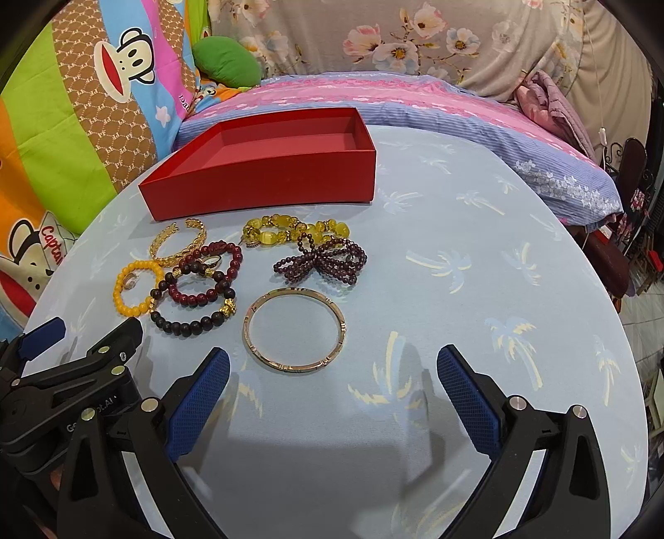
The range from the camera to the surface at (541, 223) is 211 millimeters.
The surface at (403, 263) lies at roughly 178 millimeters from the camera.
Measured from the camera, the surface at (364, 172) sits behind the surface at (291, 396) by 83 millimeters.
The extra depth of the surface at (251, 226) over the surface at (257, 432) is 90 millimeters.
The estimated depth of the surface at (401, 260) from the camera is 180 millimeters.
